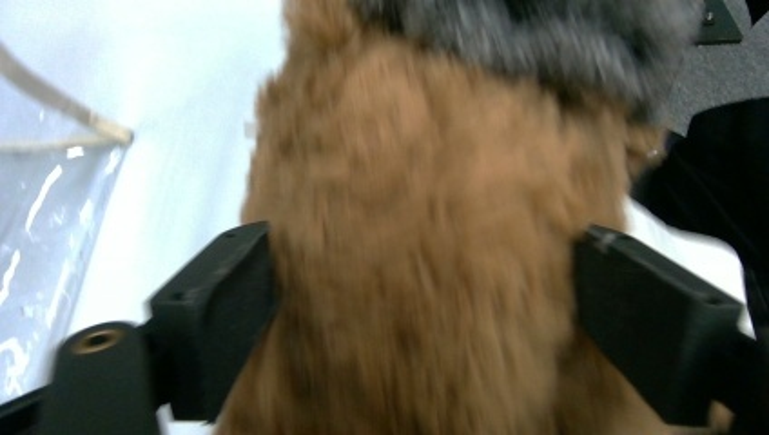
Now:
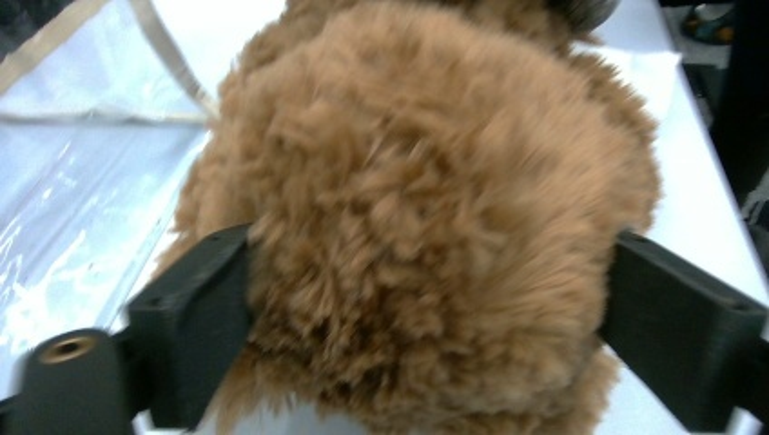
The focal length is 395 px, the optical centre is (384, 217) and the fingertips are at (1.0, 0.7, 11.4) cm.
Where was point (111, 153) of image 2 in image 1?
[15, 186]
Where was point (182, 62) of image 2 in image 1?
[60, 97]
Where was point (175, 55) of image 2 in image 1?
[50, 93]
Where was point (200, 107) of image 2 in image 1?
[96, 132]
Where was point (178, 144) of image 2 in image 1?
[82, 173]
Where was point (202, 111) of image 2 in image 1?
[99, 135]
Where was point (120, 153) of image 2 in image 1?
[24, 186]
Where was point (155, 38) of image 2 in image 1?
[23, 85]
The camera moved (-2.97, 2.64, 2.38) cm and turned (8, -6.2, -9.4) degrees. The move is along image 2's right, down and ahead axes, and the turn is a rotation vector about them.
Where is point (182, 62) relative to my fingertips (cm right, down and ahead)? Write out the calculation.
Match in image 1: (60, 97)
Lens distortion: small
Without the rotation = (60, 97) rotated by (-8, 6.2, 9.4) degrees = (152, 119)
Disparity in y = 119 − 62 = 57 px
Pixels from centre = 119 − 217 = -98 px
Depth = (focal length × move down − pixels from centre × move ahead) ÷ disparity = (395 × 2.64 − (-98) × 2.38) ÷ 57 = (1042.8 − (-233.24)) ÷ 57 = 1276.04 ÷ 57 = 22.4 cm
Right of the camera ≈ -11.6 cm
Down from the camera ≈ -8.9 cm
Offset = (right, down, depth) − fingertips = (-11.6, -8.9, 22.4) − (1.0, 0.7, 11.4) = (-12.6, -9.6, 11.0) cm
Between the fingers? no
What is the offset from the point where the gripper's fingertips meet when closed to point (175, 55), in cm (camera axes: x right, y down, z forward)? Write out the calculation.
Match in image 1: (50, 93)
Lens distortion: small
Without the rotation = (50, 93) rotated by (-8, 6.2, 9.4) degrees = (145, 115)
Disparity in y = 115 − 55 = 60 px
Pixels from centre = 115 − 217 = -102 px
Depth = (focal length × move down − pixels from centre × move ahead) ÷ disparity = (395 × 2.64 − (-102) × 2.38) ÷ 60 = (1042.8 − (-242.76)) ÷ 60 = 1285.56 ÷ 60 = 21.4 cm
Right of the camera ≈ -11.5 cm
Down from the camera ≈ -8.9 cm
Offset = (right, down, depth) − fingertips = (-11.5, -8.9, 21.4) − (1.0, 0.7, 11.4) = (-12.5, -9.6, 10.0) cm
Between the fingers? no
